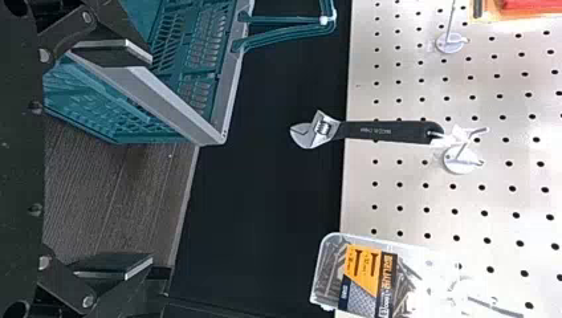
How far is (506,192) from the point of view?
314mm

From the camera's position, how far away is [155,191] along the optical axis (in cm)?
48.2

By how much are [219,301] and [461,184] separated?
35.8 cm

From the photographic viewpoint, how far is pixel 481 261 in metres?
0.300

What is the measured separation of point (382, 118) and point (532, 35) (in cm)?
21.2

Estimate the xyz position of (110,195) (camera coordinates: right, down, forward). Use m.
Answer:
(-0.252, 0.055, 0.412)

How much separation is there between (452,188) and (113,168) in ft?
1.491

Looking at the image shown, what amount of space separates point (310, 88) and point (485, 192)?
11.39 inches

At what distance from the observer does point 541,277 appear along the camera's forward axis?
0.282m

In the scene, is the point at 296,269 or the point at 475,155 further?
the point at 296,269

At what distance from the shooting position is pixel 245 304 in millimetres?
401

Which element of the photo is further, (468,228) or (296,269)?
(296,269)

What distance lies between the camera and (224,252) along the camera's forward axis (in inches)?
17.19

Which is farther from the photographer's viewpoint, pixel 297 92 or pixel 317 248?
pixel 297 92

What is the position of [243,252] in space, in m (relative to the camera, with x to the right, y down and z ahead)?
(-0.063, 0.141, 0.427)

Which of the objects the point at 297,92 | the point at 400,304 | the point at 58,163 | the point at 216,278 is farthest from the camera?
the point at 297,92

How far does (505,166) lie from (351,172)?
0.171m

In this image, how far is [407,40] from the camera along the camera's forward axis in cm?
41.3

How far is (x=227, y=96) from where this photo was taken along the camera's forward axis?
0.314 meters

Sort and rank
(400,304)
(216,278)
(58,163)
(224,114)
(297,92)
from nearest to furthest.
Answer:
(400,304) < (224,114) < (58,163) < (216,278) < (297,92)

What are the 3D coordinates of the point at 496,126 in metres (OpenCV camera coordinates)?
(0.251, -0.037, 0.340)

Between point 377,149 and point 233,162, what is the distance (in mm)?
233

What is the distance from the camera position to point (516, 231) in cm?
30.0
